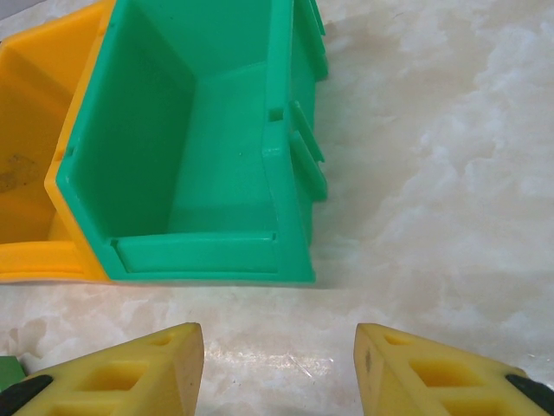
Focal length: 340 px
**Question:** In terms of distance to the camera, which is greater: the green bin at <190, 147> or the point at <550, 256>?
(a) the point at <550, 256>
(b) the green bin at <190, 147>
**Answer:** b

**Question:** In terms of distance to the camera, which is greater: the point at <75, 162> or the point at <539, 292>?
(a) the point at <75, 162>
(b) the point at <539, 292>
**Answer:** a

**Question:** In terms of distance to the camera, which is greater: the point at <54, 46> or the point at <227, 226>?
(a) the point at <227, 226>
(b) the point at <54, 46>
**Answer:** b

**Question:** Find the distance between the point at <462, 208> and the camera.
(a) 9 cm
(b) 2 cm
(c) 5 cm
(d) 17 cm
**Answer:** d

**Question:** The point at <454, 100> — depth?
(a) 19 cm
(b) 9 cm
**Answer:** a

